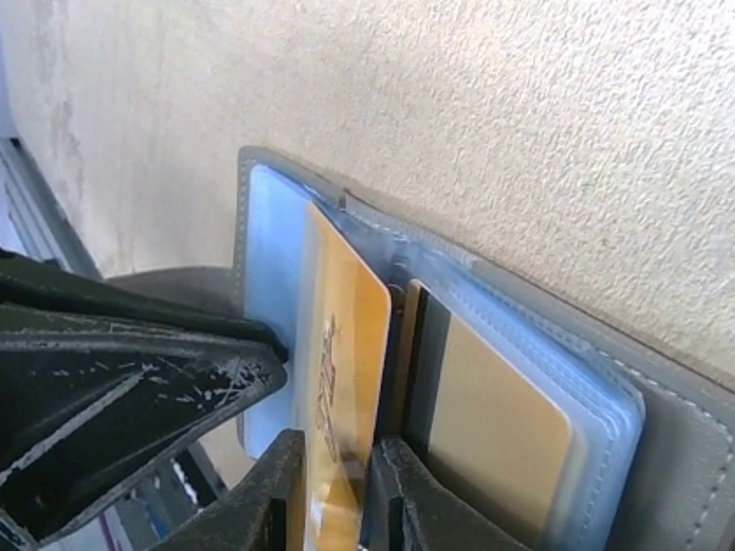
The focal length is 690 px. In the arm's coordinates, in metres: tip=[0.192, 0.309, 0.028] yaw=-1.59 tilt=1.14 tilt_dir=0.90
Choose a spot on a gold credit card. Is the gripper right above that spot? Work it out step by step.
Gold credit card: at (349, 343)
Going straight down, the gripper lands at: (343, 440)
Offset right in the image ≈ 0.002 m
Offset up in the image ≈ 0.022 m
Image right, in the arm's axes = (cos(yaw), sin(yaw)) = (cos(-1.59), sin(-1.59)) = (-0.019, -1.000)
Image up, in the arm's axes = (-sin(yaw), cos(yaw)) = (1.000, -0.019)
Move = offset right * image right + offset up * image up = 0.002 * (-0.019, -1.000) + 0.022 * (1.000, -0.019) = (0.022, -0.002) m
Goal = tip + move = (0.192, 0.309) + (0.022, -0.002) = (0.214, 0.307) m
Distance to move = sqrt(0.022^2 + (-0.002)^2) = 0.022 m
Lined up (within 0.02 m)? 0.022 >= 0.02, so no
